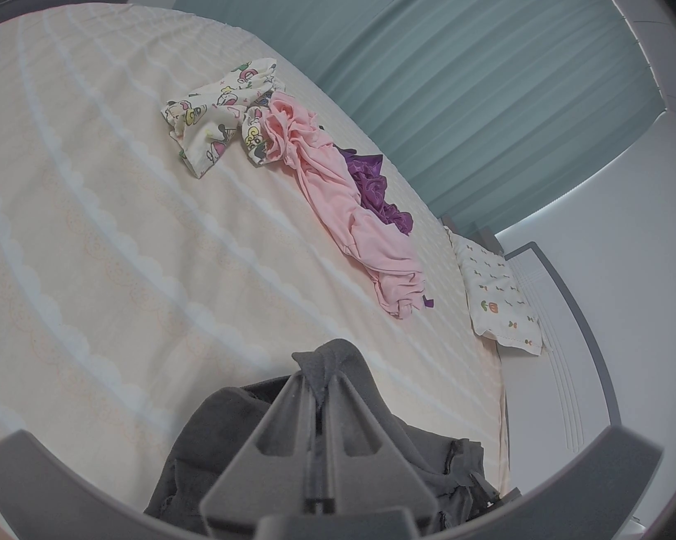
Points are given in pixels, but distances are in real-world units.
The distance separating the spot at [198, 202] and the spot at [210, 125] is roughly 10.1 centimeters.
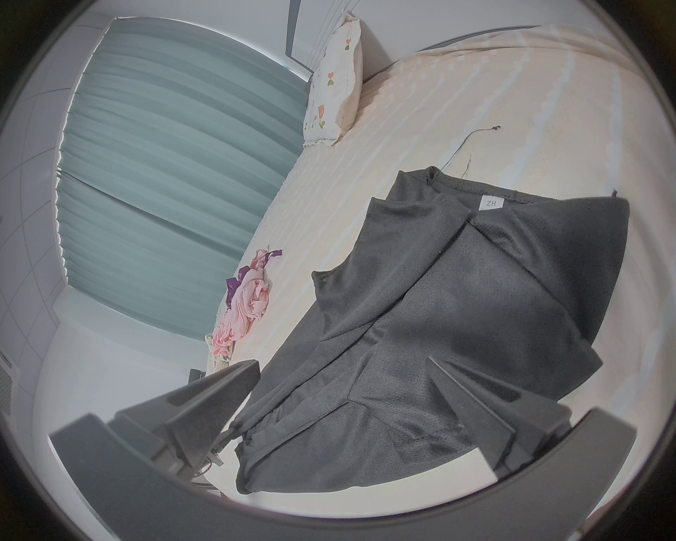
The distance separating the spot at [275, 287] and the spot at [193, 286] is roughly 187.5 centimeters.
